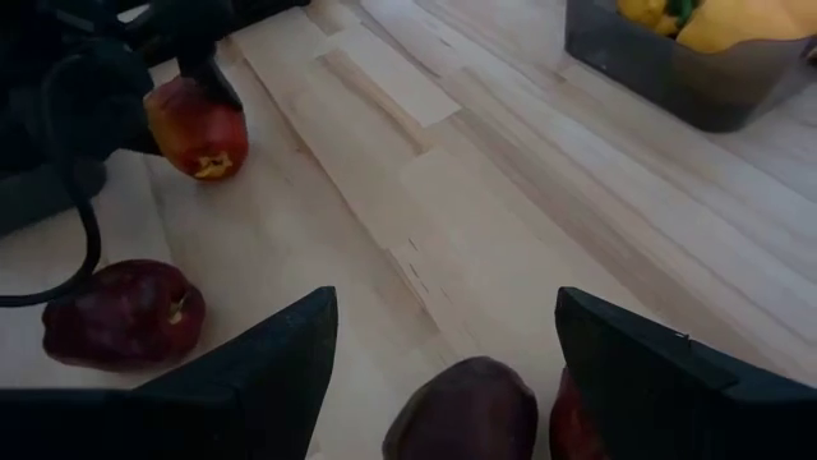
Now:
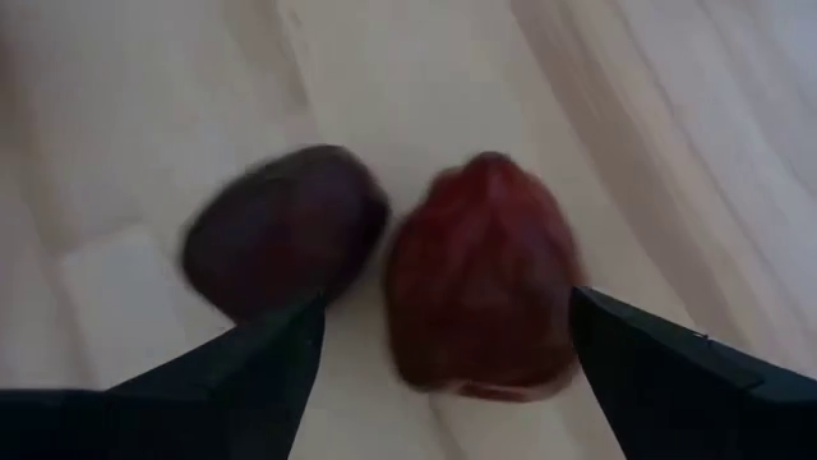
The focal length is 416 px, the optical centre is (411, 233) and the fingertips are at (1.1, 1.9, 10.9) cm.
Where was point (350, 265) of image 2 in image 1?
[525, 446]
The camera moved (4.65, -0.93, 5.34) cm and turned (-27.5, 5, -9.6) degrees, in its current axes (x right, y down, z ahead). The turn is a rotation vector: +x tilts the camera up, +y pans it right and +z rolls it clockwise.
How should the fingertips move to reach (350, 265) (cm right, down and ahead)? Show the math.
Match in image 1: (525, 446)
Lens distortion: small
Without the rotation = (525, 446) rotated by (27.5, -5, 9.6) degrees = (459, 240)
Parallax in x = 459 − 350 = 109 px
Pixels from centre = 459 − 411 = 48 px
Depth = (focal length × move right − pixels from centre × move ahead) / parallax = (416 × 4.65 − 48 × 5.34) / 109 = (1934.4 − 256.32) / 109 = 1678.08 / 109 = 15.4 cm
Right of the camera = (x − centre x) × depth / focal length = (350 − 411) × 15.4 / 416 = -2.3 cm
Down from the camera = (y − centre y) × depth / focal length = (265 − 233) × 15.4 / 416 = 1.2 cm
From the fingertips = (right, down, depth) − fingertips = (-2.3, 1.2, 15.4) − (1.1, 1.9, 10.9) = (-3.4, -0.7, 4.5) cm
Would closing now pinch that exact spot? no
